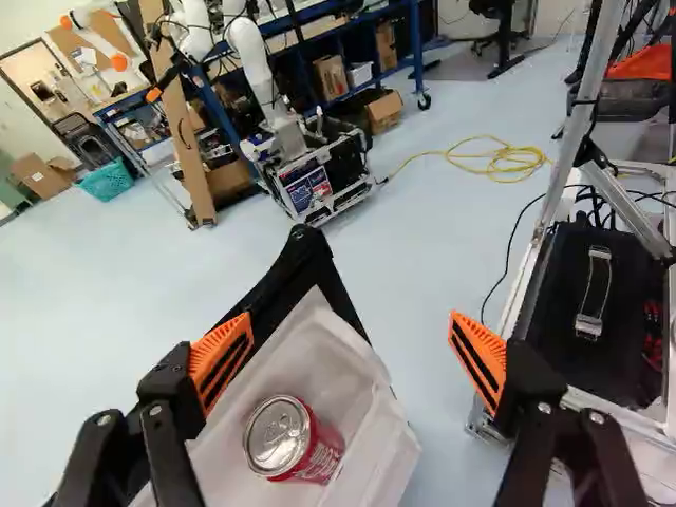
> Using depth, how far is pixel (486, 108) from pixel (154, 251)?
2.97 m
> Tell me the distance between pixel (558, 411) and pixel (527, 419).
0.02 m
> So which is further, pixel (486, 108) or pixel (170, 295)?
pixel (486, 108)
